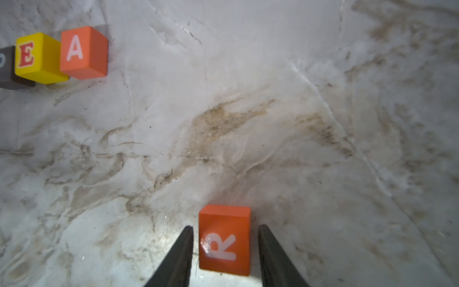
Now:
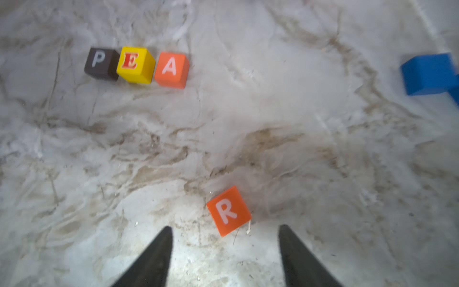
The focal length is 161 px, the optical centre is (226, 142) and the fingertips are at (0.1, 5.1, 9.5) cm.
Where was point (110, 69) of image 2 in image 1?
[14, 73]
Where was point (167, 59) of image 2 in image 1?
[69, 39]
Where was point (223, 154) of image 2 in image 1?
[166, 154]
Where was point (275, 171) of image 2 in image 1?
[239, 165]
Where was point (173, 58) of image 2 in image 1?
[77, 36]
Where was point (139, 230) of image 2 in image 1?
[87, 266]
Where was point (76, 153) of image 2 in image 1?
[12, 184]
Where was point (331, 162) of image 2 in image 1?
[323, 135]
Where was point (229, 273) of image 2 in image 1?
out of view
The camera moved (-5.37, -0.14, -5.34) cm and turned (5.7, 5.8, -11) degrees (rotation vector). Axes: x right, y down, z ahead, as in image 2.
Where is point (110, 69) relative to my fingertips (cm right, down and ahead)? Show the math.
In image 1: (14, 73)
Lens distortion: small
With the camera's turn undone = (14, 73) rotated by (-5.7, -5.8, 11) degrees = (-5, 39)
Parallax in x = -5 - 110 = -115 px
Pixels from centre = -5 - 226 = -231 px
Depth = (focal length * move right - pixels from centre * move ahead) / parallax = (161 * (-5.37) - (-231) * (-5.34)) / (-115) = (-864.57 - 1233.54) / (-115) = -2098.11 / (-115) = 18.2 cm
Right of the camera ~ -13.1 cm
Down from the camera ~ -7.8 cm
Offset = (right, down, depth) - fingertips = (-13.1, -7.8, 18.2) - (0.1, 5.1, 9.5) = (-13.2, -12.9, 8.7) cm
Would closing now pinch that exact spot? no
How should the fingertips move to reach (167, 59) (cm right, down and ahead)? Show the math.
In image 1: (69, 39)
Lens distortion: small
With the camera's turn undone = (69, 39) rotated by (-5.7, -5.8, 11) degrees = (69, 22)
Parallax in x = 69 - 167 = -98 px
Pixels from centre = 69 - 226 = -157 px
Depth = (focal length * move right - pixels from centre * move ahead) / parallax = (161 * (-5.37) - (-157) * (-5.34)) / (-98) = (-864.57 - 838.38) / (-98) = -1702.95 / (-98) = 17.4 cm
Right of the camera ~ -6.3 cm
Down from the camera ~ -8.3 cm
Offset = (right, down, depth) - fingertips = (-6.3, -8.3, 17.4) - (0.1, 5.1, 9.5) = (-6.4, -13.4, 7.9) cm
Would closing now pinch that exact spot? no
